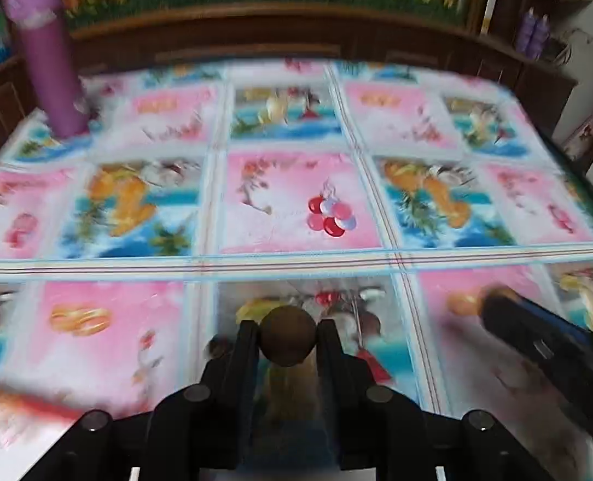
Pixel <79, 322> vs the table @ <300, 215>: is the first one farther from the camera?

no

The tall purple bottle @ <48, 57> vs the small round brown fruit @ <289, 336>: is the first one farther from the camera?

yes

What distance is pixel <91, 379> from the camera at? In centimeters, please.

16.9 centimeters

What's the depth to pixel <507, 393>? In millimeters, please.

180 millimeters

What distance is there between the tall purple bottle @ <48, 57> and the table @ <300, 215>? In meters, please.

0.337 meters

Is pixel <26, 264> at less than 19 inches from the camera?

yes

